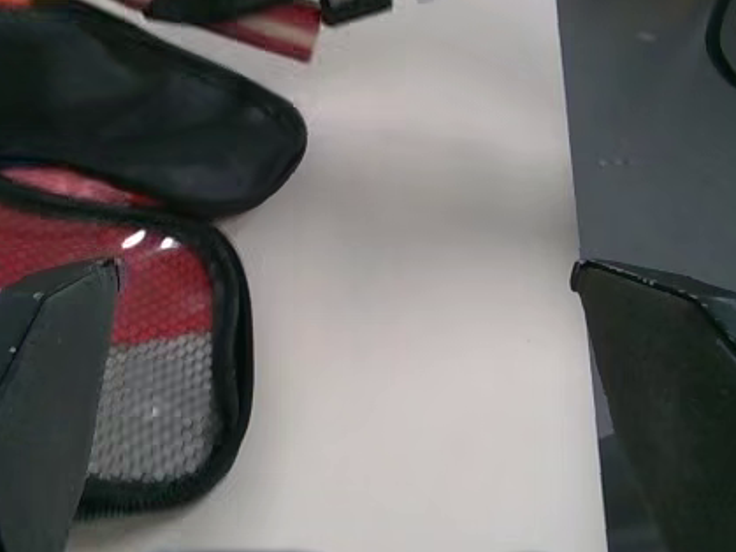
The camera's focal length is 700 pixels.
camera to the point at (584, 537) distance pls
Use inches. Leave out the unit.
8.8

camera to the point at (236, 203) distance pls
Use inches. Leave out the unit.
10.8

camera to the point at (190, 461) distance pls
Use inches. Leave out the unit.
8.2

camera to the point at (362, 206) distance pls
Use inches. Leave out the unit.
11.9

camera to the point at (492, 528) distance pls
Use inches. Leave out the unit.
8.6

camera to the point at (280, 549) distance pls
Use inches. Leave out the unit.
7.9

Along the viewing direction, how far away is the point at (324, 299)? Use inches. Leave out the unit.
10.3

